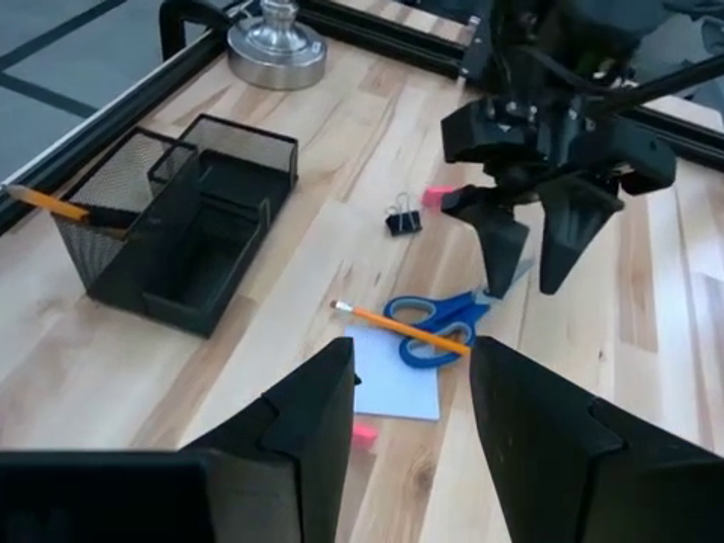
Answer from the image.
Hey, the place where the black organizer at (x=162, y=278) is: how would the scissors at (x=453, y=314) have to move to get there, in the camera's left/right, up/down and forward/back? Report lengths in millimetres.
left 240, then up 32, then back 41

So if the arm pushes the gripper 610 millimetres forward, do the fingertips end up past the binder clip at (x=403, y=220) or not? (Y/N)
Y

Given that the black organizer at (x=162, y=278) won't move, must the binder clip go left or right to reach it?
left

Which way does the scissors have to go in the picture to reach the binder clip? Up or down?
up

